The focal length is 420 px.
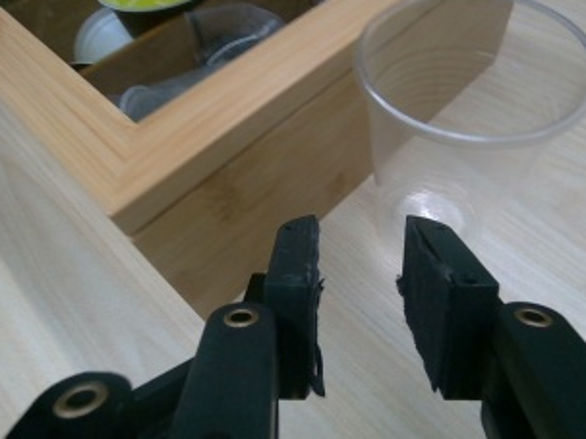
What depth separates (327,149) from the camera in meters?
0.173

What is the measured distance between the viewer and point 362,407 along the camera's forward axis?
160 millimetres

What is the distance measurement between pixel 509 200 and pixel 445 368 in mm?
152

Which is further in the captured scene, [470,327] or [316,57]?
[316,57]

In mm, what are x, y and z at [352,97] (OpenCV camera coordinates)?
(24, -48, 164)

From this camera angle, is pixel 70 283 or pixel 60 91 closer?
pixel 60 91

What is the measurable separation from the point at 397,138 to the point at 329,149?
0.177 ft

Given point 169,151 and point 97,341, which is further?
point 97,341

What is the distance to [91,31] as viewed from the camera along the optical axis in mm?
215

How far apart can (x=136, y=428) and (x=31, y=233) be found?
0.652ft

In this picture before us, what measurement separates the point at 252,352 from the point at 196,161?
2.88 inches

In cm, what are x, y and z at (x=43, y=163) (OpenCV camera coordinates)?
(-14.3, -3.2, 25.2)

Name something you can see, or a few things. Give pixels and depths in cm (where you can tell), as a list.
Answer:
- wooden box [234,115]: 12.8 cm
- clear cup [474,107]

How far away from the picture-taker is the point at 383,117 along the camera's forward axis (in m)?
0.119

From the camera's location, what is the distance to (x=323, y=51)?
0.141 metres

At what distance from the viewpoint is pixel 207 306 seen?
6.93 inches

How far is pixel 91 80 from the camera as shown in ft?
0.560

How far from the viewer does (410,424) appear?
0.508ft
